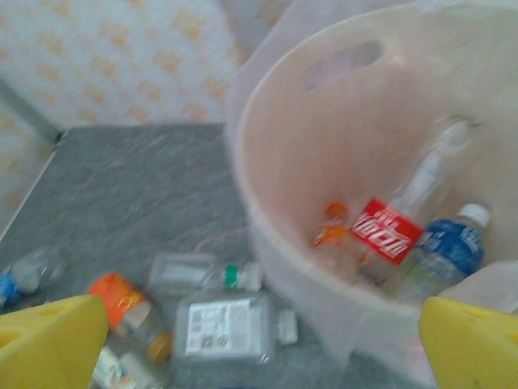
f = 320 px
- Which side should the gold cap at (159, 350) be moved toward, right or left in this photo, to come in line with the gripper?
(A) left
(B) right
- B
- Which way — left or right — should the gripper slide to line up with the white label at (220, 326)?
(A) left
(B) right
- A
